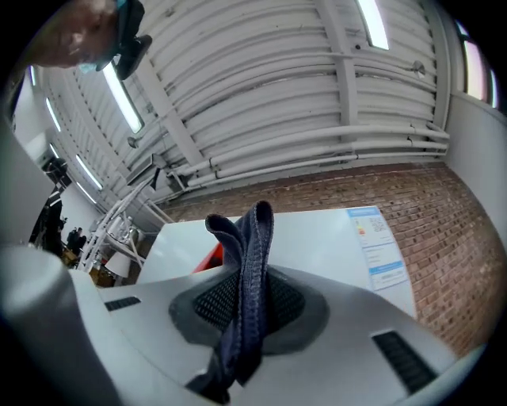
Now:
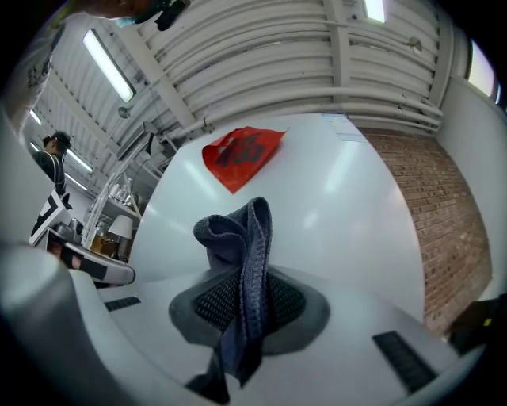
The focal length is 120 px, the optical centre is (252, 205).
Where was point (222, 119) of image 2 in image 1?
[228, 161]
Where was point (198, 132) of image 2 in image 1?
[204, 171]
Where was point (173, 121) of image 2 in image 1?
[181, 156]
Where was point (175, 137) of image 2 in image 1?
[181, 174]
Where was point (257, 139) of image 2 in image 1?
hidden
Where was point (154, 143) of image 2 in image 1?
[160, 177]
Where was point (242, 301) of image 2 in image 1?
on the gripper
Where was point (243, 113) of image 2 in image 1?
[249, 156]
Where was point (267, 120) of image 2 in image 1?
hidden
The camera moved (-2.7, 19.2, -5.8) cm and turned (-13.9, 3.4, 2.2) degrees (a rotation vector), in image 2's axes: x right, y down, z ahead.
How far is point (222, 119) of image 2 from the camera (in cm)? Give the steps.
Match in image 1: (228, 161)
Lens distortion: too large to triangulate
Estimated depth ≈ 110.6 cm
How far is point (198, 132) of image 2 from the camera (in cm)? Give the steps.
Match in image 1: (204, 171)
Lens distortion: too large to triangulate
Estimated depth ≈ 129.1 cm
